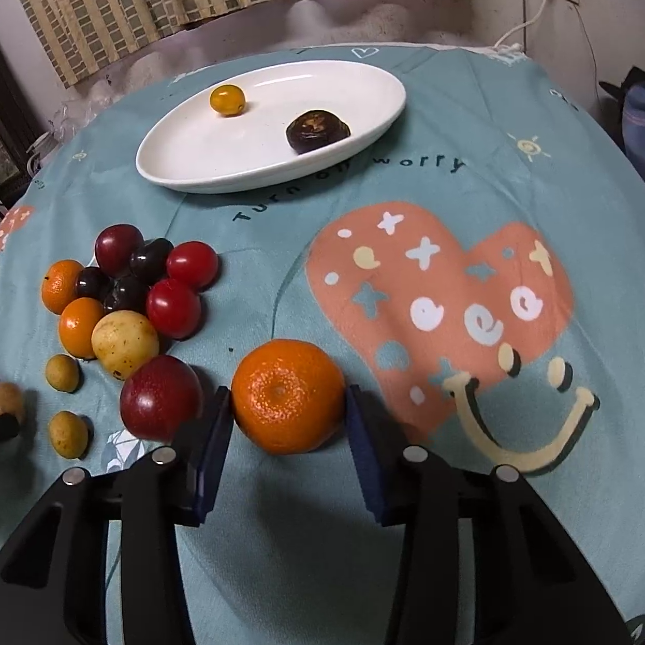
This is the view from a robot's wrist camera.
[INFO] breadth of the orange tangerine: 0.042 m
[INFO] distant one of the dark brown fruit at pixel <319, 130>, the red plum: the dark brown fruit
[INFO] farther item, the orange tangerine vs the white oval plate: the white oval plate
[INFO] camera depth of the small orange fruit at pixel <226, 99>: 0.281 m
